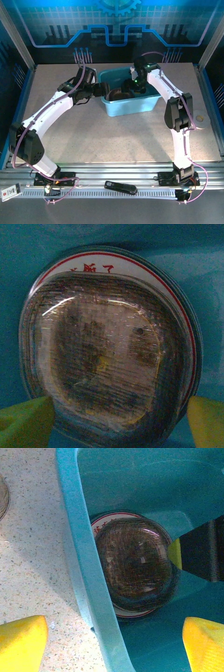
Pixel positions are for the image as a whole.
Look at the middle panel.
Query: The round white plate near [128, 271], left or right of the fingertips, and how much? (Unit: m)
Result: 0.006m right, more or less.
Query: Point the gripper at the round white plate near [128, 271]: going by the camera picture, up or down?
Result: Direction: up.
Query: In the direction the gripper is pointing, how far off is the round white plate near [128, 271]? (Unit: m)
Result: Close to 0.074m.
